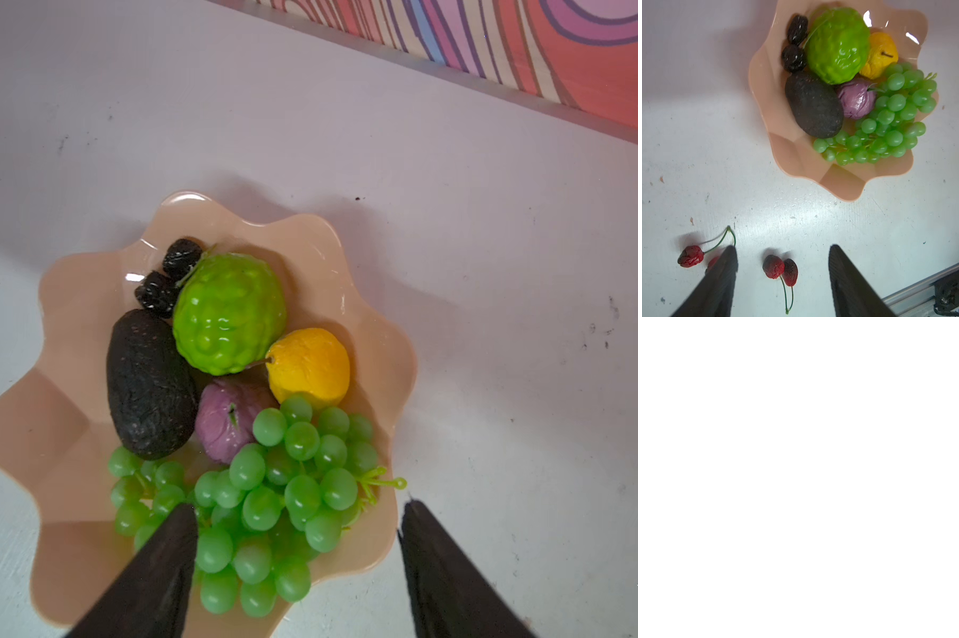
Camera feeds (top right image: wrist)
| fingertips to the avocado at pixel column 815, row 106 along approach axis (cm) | 14.5 |
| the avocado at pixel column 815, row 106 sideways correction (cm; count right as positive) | 4.0 |
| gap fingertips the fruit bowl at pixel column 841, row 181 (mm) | 161 |
